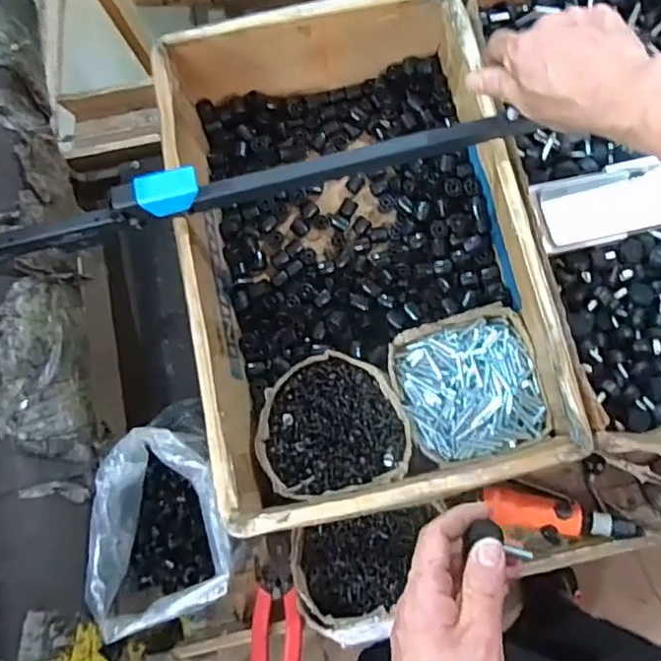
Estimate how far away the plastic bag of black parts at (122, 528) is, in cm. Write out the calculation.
Edges: (170, 407), (170, 621)
Actual size ≈ 21.6 cm
Size in the image = 621 − 407 = 214 px
Focal length ≈ 600 px
Depth = focal length × actual size ÷ size in the image = 600 × 21.6 ÷ 214 = 60.6 cm
